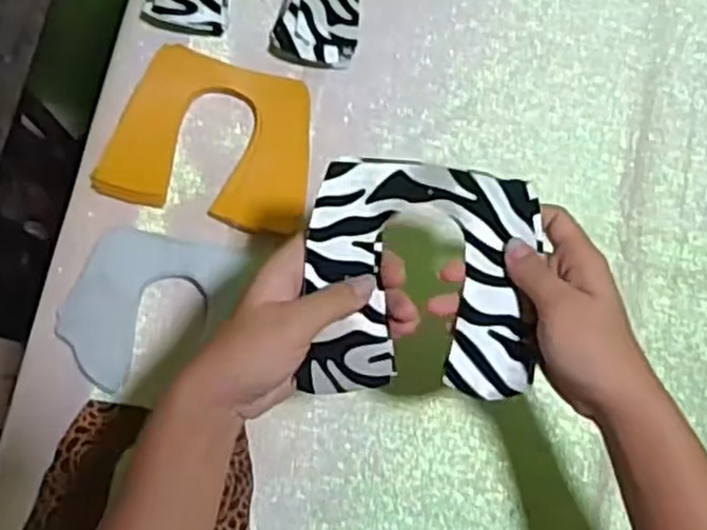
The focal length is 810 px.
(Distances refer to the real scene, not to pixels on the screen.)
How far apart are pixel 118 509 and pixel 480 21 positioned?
467mm

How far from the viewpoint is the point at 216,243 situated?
0.615 metres

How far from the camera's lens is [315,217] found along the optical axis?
1.387 ft

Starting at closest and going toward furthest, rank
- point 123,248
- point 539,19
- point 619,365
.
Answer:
point 619,365 → point 123,248 → point 539,19

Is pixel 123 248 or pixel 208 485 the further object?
pixel 123 248

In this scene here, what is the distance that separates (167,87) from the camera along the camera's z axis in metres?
0.632

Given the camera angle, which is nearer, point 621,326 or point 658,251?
point 621,326

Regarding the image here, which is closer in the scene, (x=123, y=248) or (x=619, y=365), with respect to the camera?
(x=619, y=365)

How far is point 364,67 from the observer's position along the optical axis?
0.649m

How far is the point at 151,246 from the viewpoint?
23.90 inches

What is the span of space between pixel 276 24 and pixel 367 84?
88 mm

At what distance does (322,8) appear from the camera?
0.632m

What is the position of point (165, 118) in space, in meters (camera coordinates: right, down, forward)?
(-0.147, -0.115, 0.630)

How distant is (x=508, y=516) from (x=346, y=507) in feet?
0.386

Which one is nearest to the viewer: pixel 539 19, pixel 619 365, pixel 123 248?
pixel 619 365

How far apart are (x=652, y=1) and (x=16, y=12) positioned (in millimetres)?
530

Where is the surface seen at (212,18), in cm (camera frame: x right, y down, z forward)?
(-11.0, -19.3, 62.7)

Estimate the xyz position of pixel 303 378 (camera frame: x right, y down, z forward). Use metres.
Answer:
(-0.027, 0.061, 0.432)

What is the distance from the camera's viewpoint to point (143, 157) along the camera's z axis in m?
0.621

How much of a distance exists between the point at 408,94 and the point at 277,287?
0.289 m

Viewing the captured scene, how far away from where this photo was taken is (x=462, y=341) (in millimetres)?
445

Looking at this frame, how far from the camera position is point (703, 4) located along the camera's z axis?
0.663 m

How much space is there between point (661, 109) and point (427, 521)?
0.372 meters
